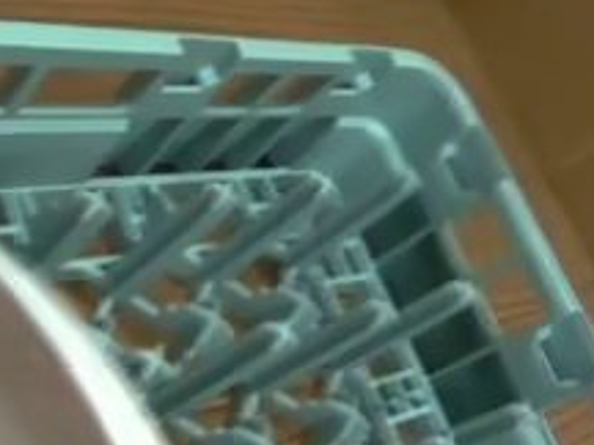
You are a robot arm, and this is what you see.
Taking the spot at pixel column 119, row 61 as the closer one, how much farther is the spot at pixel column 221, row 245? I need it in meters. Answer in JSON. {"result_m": 0.104}
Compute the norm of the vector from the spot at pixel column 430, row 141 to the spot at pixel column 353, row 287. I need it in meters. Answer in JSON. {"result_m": 0.078}
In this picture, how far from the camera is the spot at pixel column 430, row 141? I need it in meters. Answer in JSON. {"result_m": 0.435}
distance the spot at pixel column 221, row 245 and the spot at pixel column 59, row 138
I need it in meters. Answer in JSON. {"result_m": 0.102}
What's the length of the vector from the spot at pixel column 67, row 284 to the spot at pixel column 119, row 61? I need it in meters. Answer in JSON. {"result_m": 0.095}
